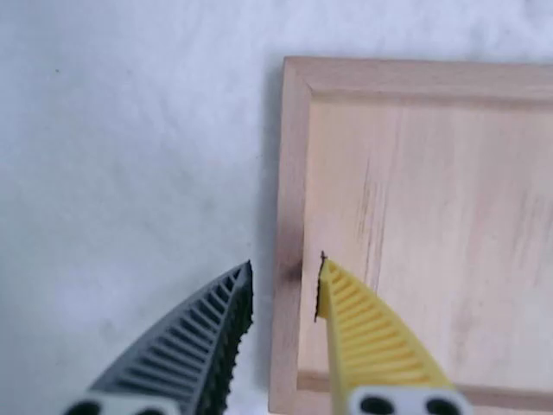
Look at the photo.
deeper of the spot at pixel (180, 346) and the spot at pixel (234, 188) = The spot at pixel (234, 188)
spatial distance the spot at pixel (307, 177) to the table at (130, 130) = 6.2 centimeters
range to the spot at pixel (17, 32) = 13.0 centimeters
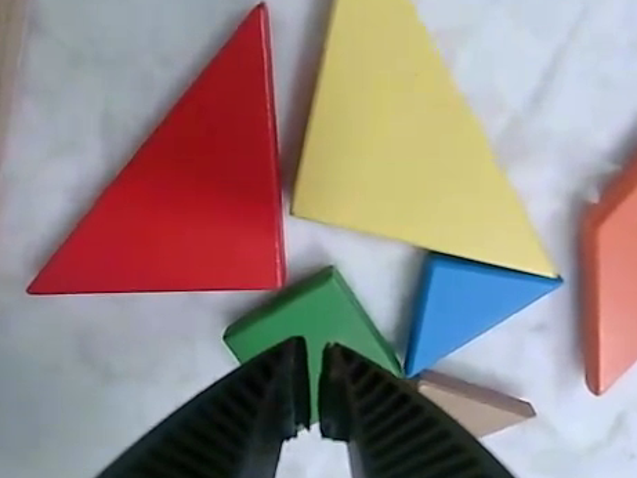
spatial distance the light-blue triangle at (464, 303) to the spot at pixel (71, 78) = 11.2 centimeters
range to the spot at pixel (133, 142) = 15.9 centimeters
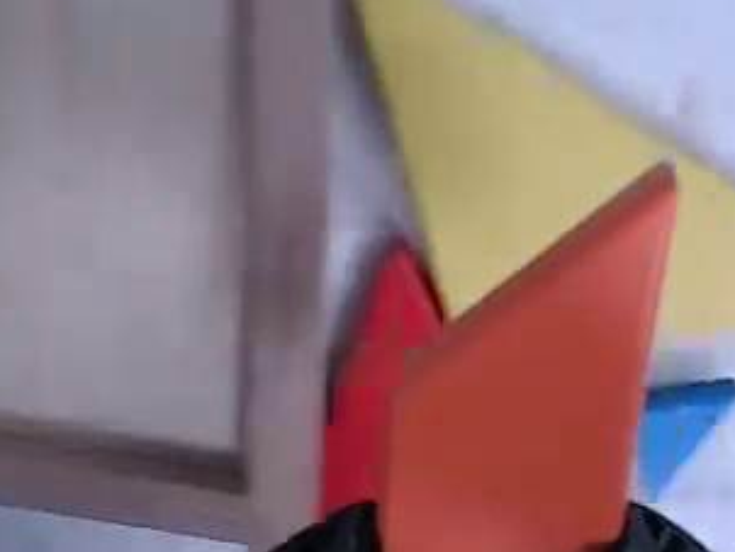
spatial distance the yellow triangle at (495, 156) to the orange parallelogram at (519, 424) = 6.1 centimeters
range to the spot at pixel (449, 387) = 11.5 centimeters
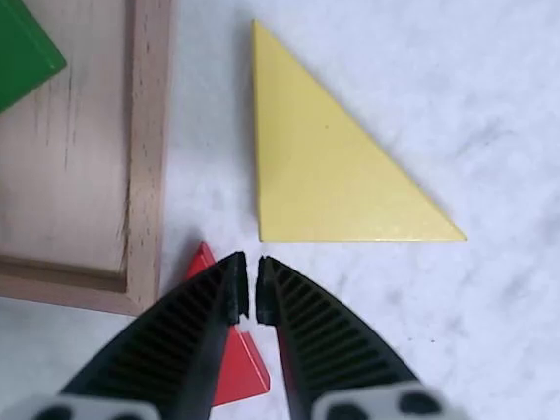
spatial distance the spot at pixel (494, 380) to the yellow triangle at (320, 172) = 11.7 centimeters
range to the spot at pixel (555, 194) = 15.1 centimeters
